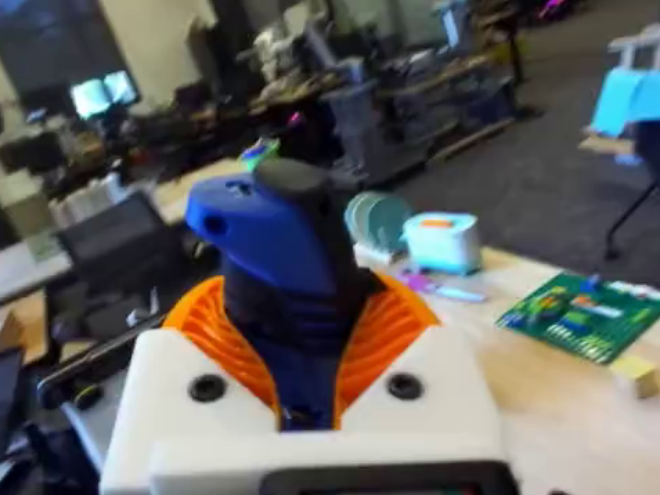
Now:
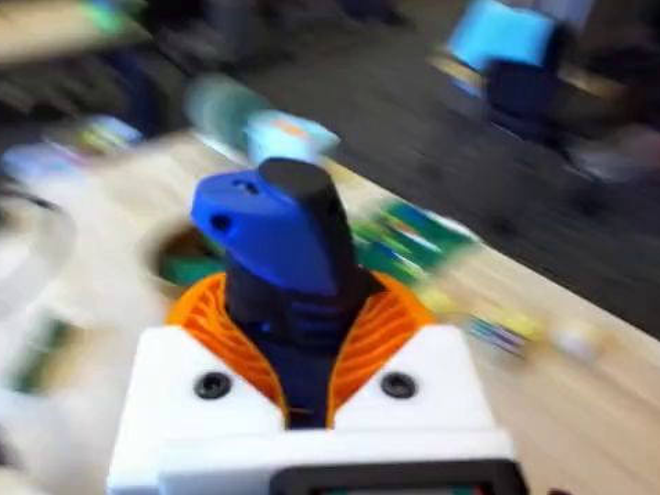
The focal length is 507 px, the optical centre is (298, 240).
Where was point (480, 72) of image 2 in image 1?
[638, 140]
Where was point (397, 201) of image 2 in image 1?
[565, 275]
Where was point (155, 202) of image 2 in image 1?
hidden
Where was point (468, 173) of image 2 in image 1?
[657, 247]
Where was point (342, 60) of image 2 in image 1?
[484, 163]
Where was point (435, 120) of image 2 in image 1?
[601, 200]
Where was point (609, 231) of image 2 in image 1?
out of view
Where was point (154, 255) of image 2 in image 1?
hidden
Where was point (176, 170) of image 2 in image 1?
hidden
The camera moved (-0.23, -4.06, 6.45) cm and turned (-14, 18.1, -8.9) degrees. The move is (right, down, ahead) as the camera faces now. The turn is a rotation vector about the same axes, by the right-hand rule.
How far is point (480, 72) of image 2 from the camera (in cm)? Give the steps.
Same point in image 1: (638, 140)
Lens distortion: small
With the camera's turn undone = (638, 140) rotated by (14, -18.1, 8.9) degrees = (473, 67)
Parallax in x = 473 − 480 = -7 px, too small to triangulate
Estimated depth ≈ 188.6 cm
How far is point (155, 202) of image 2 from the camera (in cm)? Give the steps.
Same point in image 1: hidden, so can't triangulate
Estimated depth ≈ 77.6 cm
